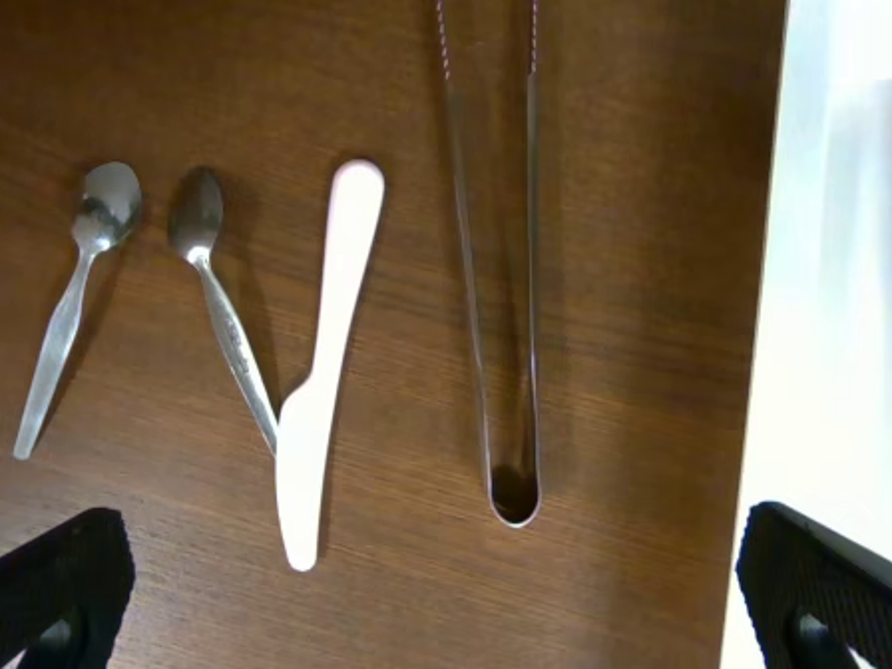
Along the direction of approach, how far does the white knife lie ahead of the tips? Answer in inches. Answer in a sentence. -> Measured along the approach axis, the fingertips are short of the white knife by 6.3 inches.
Relative to where the hand is now, is the white knife left or right? Answer in a sentence. -> Compared with the jaws, the white knife is off to the left.
